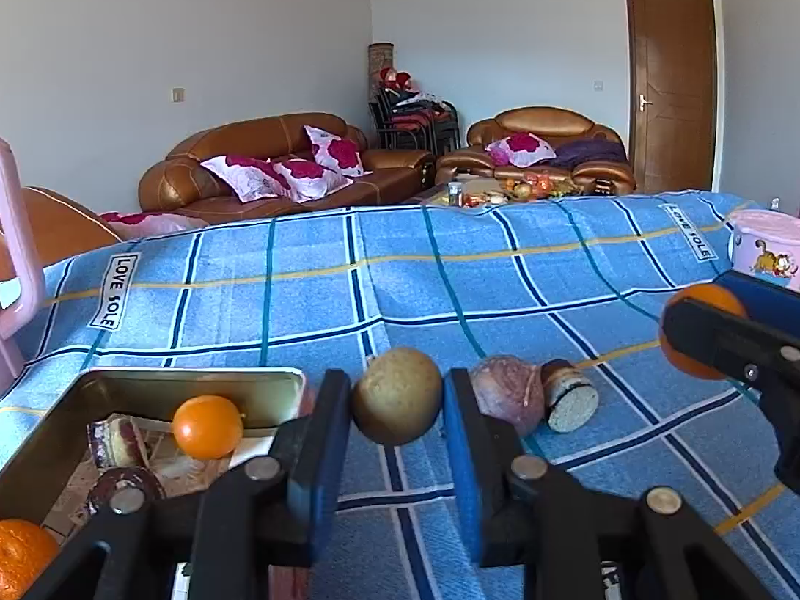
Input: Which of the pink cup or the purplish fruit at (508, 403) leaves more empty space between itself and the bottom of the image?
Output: The pink cup
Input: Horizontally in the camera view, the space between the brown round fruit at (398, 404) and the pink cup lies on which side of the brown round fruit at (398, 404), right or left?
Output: Right
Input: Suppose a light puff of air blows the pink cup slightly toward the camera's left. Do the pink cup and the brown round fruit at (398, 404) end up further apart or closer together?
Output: Closer together
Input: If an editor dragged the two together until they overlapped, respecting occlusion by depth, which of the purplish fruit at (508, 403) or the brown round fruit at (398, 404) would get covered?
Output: The purplish fruit
